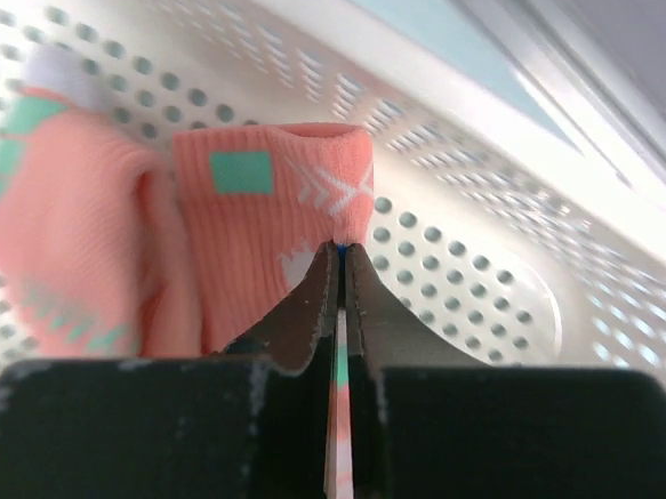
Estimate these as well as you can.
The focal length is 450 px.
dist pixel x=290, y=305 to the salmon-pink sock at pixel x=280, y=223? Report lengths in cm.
6.7 cm.
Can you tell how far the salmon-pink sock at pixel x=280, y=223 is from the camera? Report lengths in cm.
16.3 cm.
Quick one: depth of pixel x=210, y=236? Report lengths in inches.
6.6 in.
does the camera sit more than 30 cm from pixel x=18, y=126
No.
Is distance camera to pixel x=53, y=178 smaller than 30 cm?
Yes.
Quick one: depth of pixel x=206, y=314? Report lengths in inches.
6.9 in.
